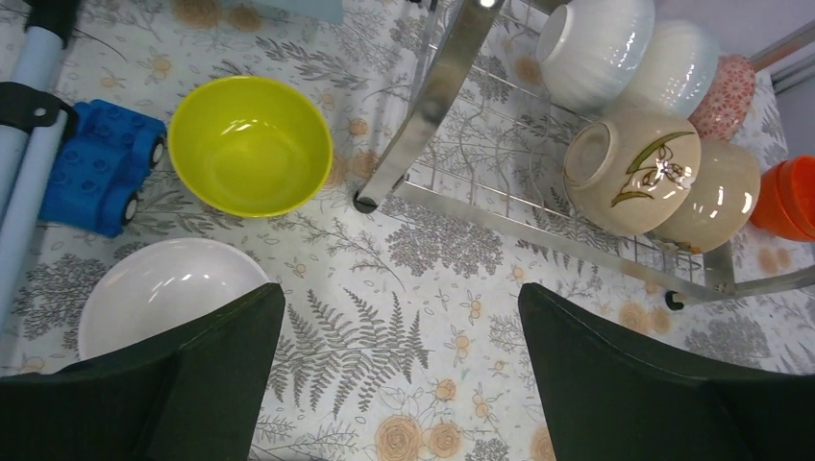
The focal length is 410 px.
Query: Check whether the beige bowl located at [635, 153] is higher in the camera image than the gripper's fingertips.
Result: Yes.
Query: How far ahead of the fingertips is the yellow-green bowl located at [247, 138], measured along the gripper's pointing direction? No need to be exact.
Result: 197 mm.
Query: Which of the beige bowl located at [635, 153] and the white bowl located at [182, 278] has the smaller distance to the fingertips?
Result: The white bowl.
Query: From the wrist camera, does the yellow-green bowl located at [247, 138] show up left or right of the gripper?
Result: Left.
